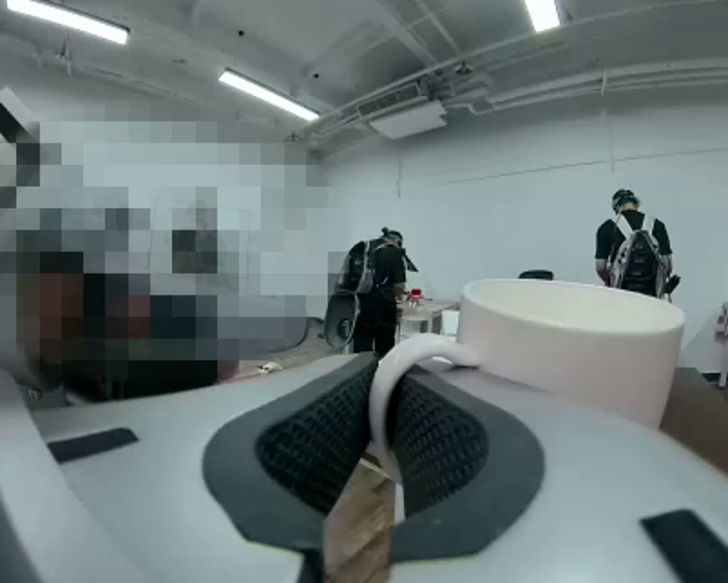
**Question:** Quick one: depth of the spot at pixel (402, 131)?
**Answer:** 119 inches

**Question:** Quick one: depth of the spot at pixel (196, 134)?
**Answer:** 120 inches

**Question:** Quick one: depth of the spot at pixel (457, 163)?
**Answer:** 115 inches

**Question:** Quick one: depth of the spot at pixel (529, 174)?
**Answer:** 94 inches

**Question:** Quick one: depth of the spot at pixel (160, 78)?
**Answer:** 86 inches

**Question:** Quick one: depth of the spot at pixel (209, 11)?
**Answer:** 62 inches

